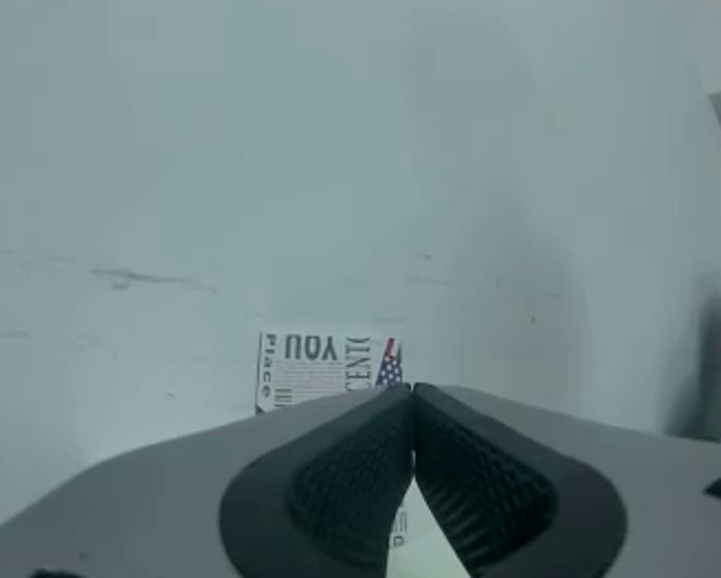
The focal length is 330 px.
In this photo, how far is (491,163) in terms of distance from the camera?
0.448 m

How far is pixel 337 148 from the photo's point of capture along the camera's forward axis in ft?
1.322

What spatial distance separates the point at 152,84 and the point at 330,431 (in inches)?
18.27

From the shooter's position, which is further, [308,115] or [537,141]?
[537,141]

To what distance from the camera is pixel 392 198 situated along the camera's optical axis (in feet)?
1.405

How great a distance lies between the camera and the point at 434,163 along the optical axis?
43.1cm

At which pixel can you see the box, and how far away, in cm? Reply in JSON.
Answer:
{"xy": [324, 368], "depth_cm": 40.0}

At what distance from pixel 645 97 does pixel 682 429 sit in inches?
36.46

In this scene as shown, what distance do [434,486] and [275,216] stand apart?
0.361m

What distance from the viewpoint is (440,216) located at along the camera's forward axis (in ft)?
1.464

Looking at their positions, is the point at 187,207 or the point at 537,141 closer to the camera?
the point at 187,207

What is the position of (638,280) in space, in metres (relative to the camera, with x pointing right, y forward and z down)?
(0.571, 0.555, 0.007)

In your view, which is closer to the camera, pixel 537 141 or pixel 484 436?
pixel 484 436

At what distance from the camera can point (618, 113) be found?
19.11 inches

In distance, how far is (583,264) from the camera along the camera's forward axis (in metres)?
0.514

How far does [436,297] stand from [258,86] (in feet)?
1.223

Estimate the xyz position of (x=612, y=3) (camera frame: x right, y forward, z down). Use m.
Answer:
(0.567, 0.441, -0.630)

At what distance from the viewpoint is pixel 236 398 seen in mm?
430
